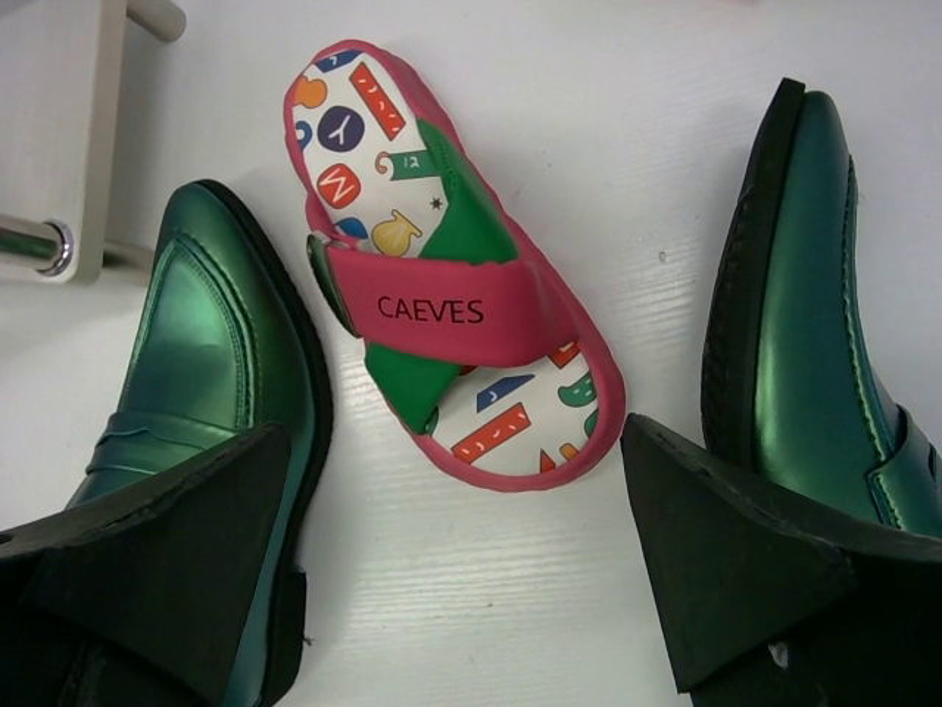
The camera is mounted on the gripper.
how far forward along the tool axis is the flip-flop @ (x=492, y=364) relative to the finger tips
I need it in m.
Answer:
0.066 m.
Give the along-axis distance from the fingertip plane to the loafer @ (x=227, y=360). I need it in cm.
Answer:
The loafer @ (x=227, y=360): 10.9 cm.
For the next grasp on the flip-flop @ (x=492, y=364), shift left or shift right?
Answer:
That's right.
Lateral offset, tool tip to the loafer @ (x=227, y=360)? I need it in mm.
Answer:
Roughly 120 mm to the left for the loafer @ (x=227, y=360).
